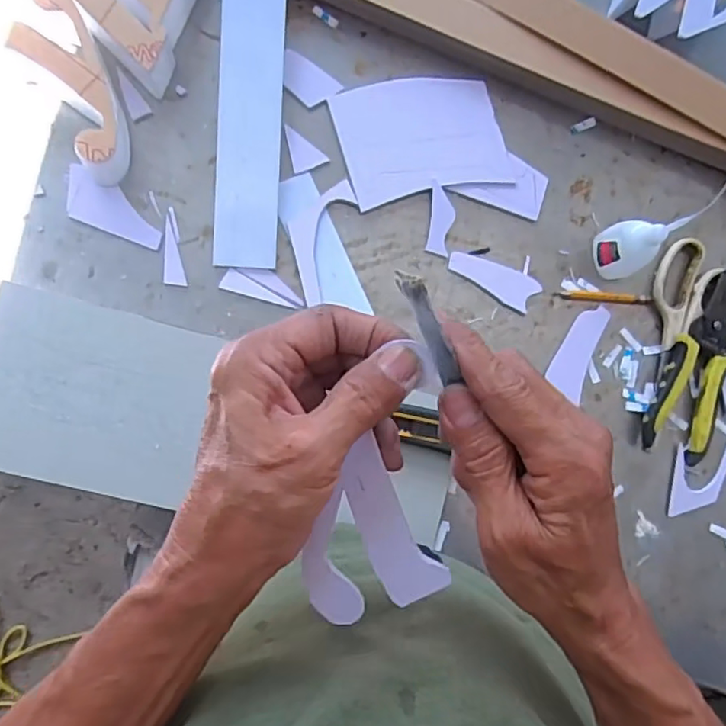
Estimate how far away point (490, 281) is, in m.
0.520
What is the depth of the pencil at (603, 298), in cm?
53.4
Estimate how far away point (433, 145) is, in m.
0.516
